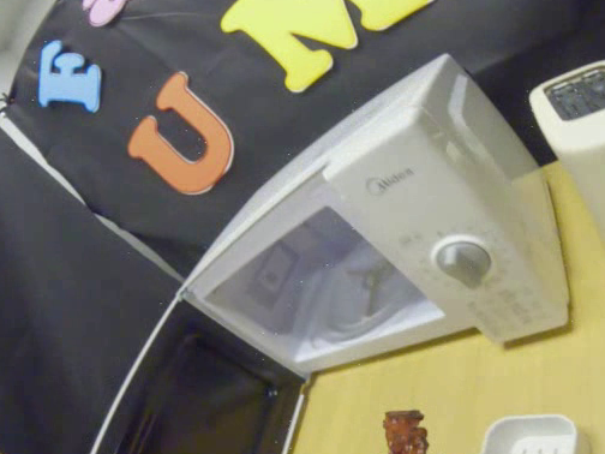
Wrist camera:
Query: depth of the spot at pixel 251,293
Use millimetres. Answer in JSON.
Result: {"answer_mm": 537}
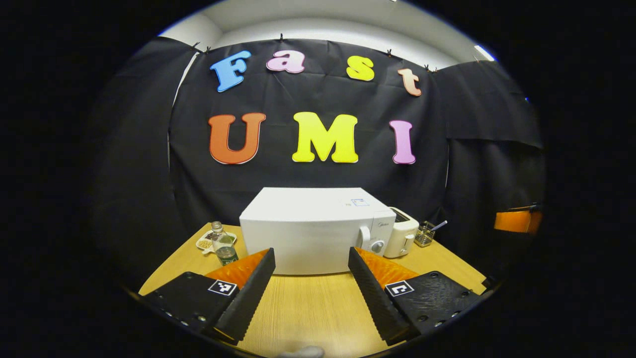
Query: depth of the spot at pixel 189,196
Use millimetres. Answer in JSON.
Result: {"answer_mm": 641}
